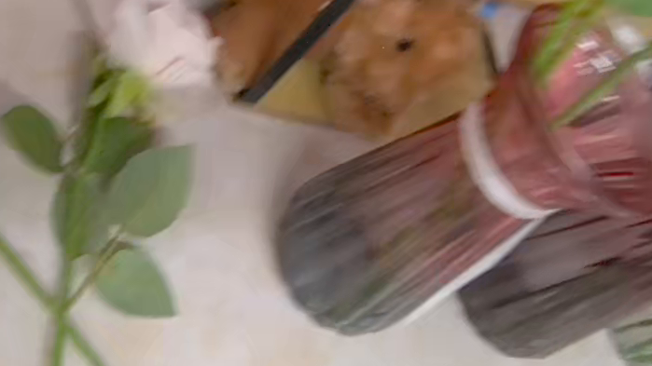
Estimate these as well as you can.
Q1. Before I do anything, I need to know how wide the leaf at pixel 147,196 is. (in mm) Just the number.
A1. 46

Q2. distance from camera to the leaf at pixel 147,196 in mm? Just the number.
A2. 361

